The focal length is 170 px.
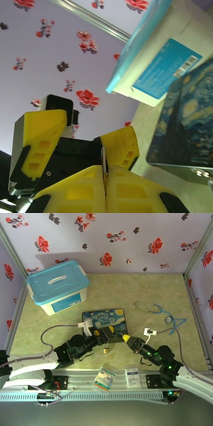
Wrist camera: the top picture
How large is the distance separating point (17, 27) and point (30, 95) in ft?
1.120

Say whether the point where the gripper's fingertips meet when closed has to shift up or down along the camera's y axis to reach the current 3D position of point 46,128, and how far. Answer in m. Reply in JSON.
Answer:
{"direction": "up", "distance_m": 0.019}

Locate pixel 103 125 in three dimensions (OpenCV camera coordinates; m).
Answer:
(-0.014, 0.089, 0.820)

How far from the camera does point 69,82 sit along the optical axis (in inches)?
32.18

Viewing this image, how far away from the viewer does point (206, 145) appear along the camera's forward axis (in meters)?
0.200

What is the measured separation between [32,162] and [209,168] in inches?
6.87

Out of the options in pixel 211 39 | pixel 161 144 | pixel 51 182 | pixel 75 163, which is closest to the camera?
pixel 51 182

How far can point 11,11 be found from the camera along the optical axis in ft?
2.648

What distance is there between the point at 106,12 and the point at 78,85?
377mm

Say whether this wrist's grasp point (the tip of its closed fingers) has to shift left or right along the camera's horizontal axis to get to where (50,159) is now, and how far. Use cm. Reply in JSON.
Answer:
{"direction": "left", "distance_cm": 6.3}

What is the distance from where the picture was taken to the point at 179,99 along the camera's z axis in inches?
12.04

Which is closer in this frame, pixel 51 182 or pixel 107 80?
pixel 51 182

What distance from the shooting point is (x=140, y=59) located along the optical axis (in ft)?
1.534

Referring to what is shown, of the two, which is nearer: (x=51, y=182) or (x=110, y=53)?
(x=51, y=182)

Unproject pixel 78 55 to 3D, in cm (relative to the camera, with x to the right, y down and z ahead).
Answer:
(-13.8, -25.2, 85.2)

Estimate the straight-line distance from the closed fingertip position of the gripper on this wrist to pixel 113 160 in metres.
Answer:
0.114

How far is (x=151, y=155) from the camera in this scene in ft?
0.986

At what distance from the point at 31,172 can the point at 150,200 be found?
0.118 meters

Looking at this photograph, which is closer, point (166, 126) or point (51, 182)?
point (51, 182)

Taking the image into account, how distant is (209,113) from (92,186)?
8.04 inches

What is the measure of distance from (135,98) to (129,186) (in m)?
0.527

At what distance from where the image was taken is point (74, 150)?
0.717ft

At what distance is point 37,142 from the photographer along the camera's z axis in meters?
0.134

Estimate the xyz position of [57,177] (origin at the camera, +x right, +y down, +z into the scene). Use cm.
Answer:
(-5.3, 7.7, 18.4)

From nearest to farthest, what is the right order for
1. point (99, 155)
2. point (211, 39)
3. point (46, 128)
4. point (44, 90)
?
point (46, 128) < point (99, 155) < point (211, 39) < point (44, 90)

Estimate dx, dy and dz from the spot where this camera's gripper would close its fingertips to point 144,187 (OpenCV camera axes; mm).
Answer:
(16, -4, -25)

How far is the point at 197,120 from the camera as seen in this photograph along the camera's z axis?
0.236 meters
